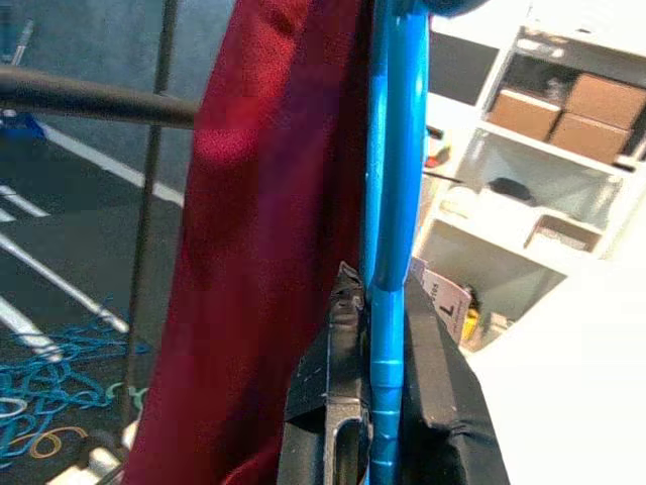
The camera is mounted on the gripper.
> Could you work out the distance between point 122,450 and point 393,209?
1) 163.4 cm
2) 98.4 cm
2
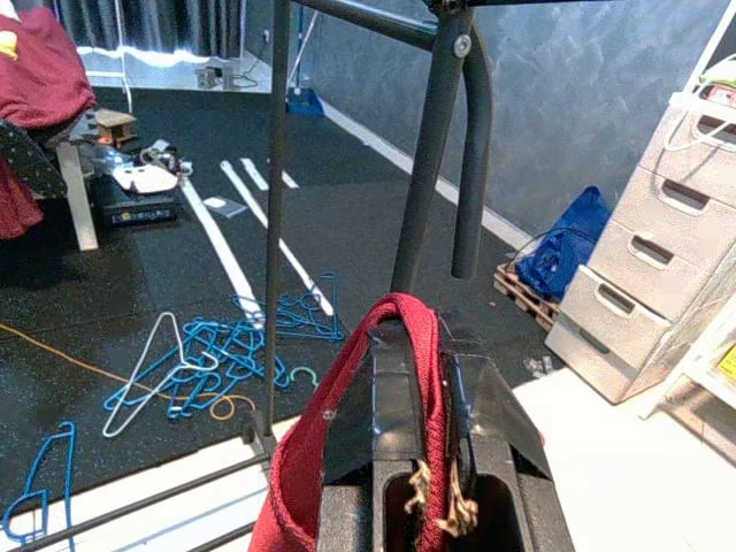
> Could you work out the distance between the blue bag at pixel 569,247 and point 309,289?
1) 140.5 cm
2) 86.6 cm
2
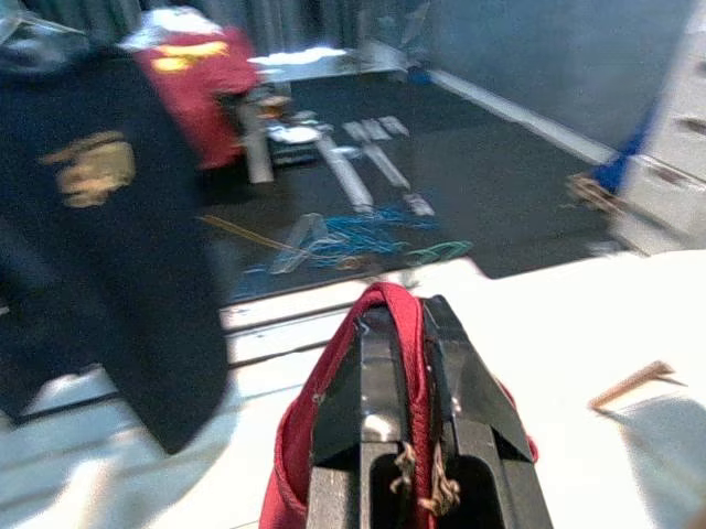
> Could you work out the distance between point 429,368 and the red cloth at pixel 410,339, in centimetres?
0.7 cm
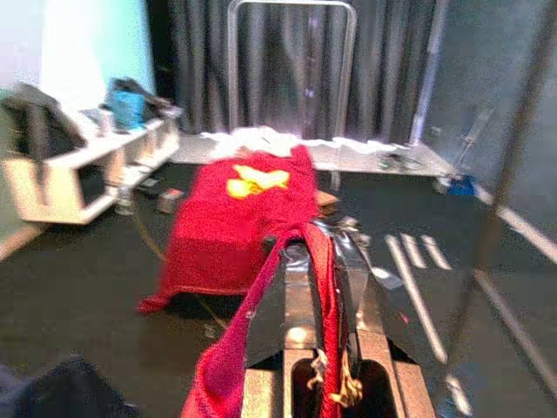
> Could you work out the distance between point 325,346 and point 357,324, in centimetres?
0.9 cm
